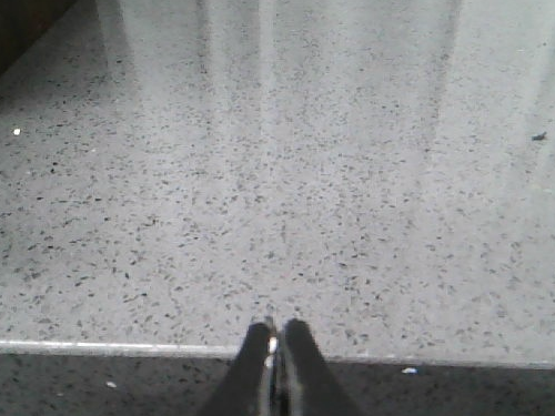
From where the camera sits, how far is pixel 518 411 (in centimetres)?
16.5

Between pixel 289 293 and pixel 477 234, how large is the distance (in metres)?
0.08

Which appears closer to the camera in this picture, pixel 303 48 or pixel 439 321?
pixel 439 321

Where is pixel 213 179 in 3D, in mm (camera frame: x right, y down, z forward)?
(-28, -13, 240)

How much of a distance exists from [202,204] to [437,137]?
125 mm

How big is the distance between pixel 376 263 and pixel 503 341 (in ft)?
0.16

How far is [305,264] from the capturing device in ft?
0.65

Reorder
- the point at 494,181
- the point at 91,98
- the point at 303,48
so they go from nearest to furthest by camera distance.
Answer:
the point at 494,181 < the point at 91,98 < the point at 303,48

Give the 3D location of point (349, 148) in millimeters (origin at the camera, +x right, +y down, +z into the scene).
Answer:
(35, -29, 262)

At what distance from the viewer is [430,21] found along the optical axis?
1.347 feet

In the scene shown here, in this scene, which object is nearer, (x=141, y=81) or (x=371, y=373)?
(x=371, y=373)

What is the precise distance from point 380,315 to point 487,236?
62 millimetres

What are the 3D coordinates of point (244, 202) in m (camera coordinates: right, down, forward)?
(-0.014, -0.002, 0.227)

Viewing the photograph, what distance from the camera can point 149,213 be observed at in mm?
220

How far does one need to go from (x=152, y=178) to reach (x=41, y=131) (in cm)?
7.2

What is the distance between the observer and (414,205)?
226 mm

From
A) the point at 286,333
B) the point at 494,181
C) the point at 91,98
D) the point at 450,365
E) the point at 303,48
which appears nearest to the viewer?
the point at 286,333

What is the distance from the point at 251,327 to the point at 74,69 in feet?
0.89

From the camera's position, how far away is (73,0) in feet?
1.40

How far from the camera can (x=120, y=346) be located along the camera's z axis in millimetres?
166

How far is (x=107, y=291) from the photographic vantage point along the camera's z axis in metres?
0.18

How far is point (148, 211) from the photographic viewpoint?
221 millimetres

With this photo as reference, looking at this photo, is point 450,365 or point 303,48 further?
point 303,48
